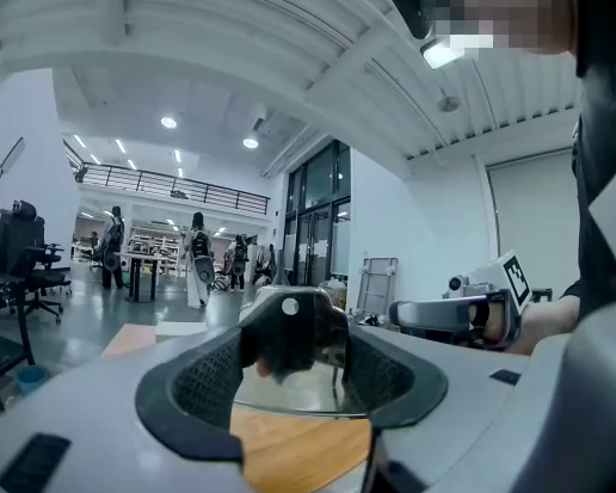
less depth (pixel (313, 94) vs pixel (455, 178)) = Pixel (313, 94)
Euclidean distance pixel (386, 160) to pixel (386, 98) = 86 cm
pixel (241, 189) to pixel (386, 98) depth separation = 451 cm
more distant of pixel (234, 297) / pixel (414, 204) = Pixel (234, 297)
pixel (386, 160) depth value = 219 cm
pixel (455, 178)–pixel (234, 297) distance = 437 cm
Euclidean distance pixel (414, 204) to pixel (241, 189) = 546 cm
